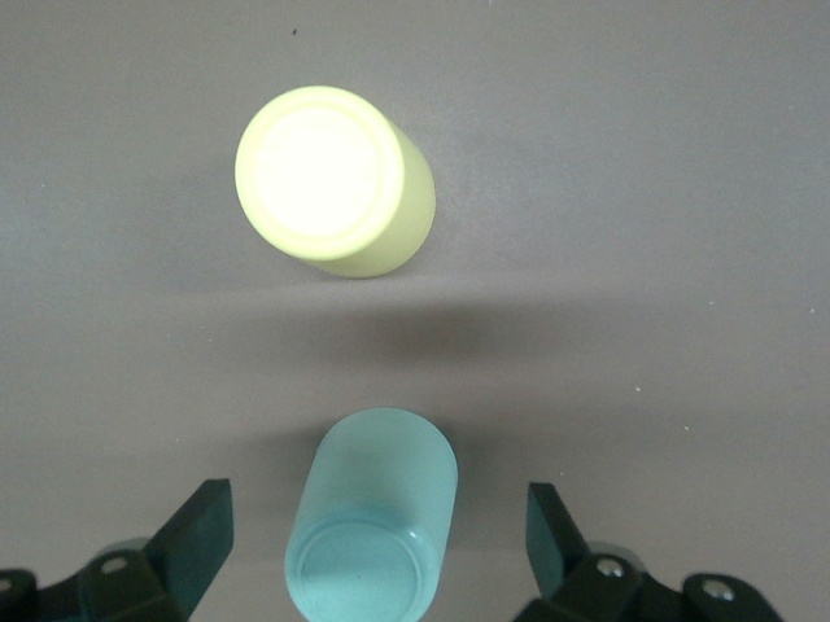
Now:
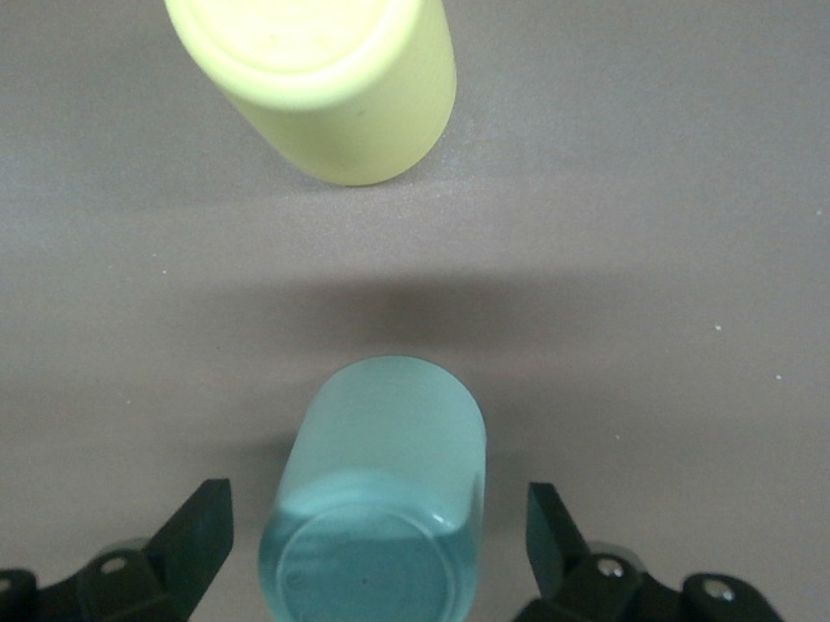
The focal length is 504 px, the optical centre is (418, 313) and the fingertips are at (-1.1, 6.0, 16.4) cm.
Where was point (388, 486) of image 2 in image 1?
[376, 510]
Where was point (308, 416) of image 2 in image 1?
[318, 454]
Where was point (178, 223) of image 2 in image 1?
[222, 303]
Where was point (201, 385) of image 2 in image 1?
[235, 427]
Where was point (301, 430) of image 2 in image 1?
[313, 464]
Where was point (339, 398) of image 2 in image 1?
[343, 441]
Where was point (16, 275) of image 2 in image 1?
[93, 340]
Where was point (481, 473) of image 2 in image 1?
[451, 499]
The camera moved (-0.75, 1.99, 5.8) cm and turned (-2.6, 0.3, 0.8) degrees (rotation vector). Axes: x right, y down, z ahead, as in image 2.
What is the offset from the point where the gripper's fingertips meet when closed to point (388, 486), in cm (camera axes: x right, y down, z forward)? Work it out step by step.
In image 1: (376, 510)
Lens distortion: small
Corrected for the turn = (376, 510) rotated by (2.6, -0.3, -0.8) degrees = (377, 485)
Parallax in x = 377 - 388 = -11 px
Pixels from centre = 377 - 418 = -41 px
Depth = (focal length * move right - pixels from centre * move ahead) / parallax = (504 * (-0.75) - (-41) * 5.8) / (-11) = (-378 - (-237.8)) / (-11) = -140.2 / (-11) = 12.7 cm
Right of the camera = (x - centre x) * depth / focal length = (388 - 418) * 12.7 / 504 = -0.8 cm
Down from the camera = (y - centre y) * depth / focal length = (486 - 313) * 12.7 / 504 = 4.4 cm
Offset = (right, down, depth) - fingertips = (-0.8, 4.4, 12.7) - (-1.1, 6.0, 16.4) = (0.3, -1.6, -3.7) cm
Between the fingers? no
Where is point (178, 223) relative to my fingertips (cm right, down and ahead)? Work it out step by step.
In image 1: (222, 303)
Lens distortion: small
Corrected for the turn = (222, 303) rotated by (2.6, -0.3, -0.8) degrees = (218, 283)
Parallax in y = 283 - 223 = 60 px
Pixels from centre = 283 - 313 = -30 px
Depth = (focal length * move down - pixels from centre * move ahead) / parallax = (504 * 1.99 - (-30) * 5.8) / 60 = (1002.96 - (-174)) / 60 = 1176.96 / 60 = 19.6 cm
Right of the camera = (x - centre x) * depth / focal length = (178 - 418) * 19.6 / 504 = -9.3 cm
Down from the camera = (y - centre y) * depth / focal length = (223 - 313) * 19.6 / 504 = -3.5 cm
Offset = (right, down, depth) - fingertips = (-9.3, -3.5, 19.6) - (-1.1, 6.0, 16.4) = (-8.2, -9.5, 3.2) cm
Between the fingers? no
